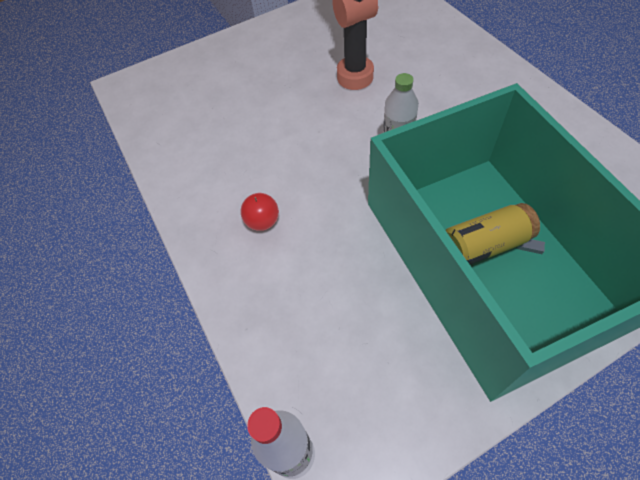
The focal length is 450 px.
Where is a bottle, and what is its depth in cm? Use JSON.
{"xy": [280, 442], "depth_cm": 44.5}
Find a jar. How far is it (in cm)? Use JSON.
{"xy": [495, 232], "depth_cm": 68.4}
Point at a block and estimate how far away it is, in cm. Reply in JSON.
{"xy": [533, 246], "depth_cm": 74.1}
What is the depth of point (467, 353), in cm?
64.2
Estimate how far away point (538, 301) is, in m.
0.701
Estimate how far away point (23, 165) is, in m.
1.824
